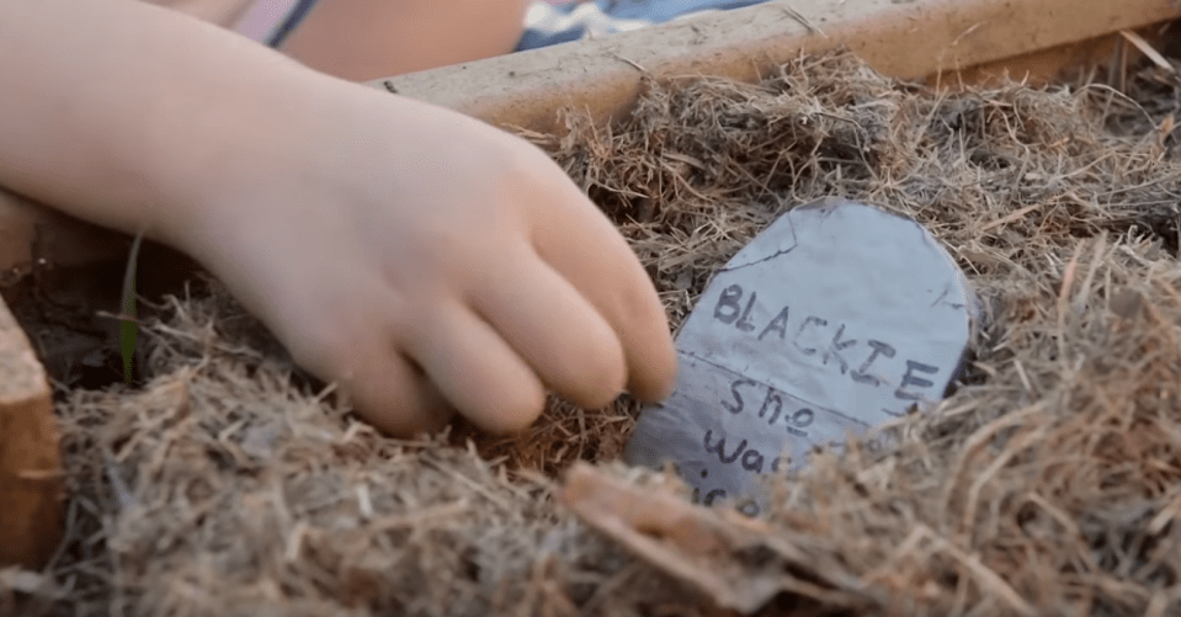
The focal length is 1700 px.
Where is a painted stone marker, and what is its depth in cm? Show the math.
Position in the image: (807, 346)
Opposite edges: (637, 464), (942, 248)
Apparent span = sqrt((942 - 637)**2 + (464 - 248)**2) = 374 px
True span ~ 8.2 cm
Depth = focal length * true span / apparent span = 1700 * 8.2 / 374 = 37.3 cm
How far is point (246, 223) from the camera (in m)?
0.33
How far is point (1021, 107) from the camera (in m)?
0.48
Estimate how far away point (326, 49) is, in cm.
44.2
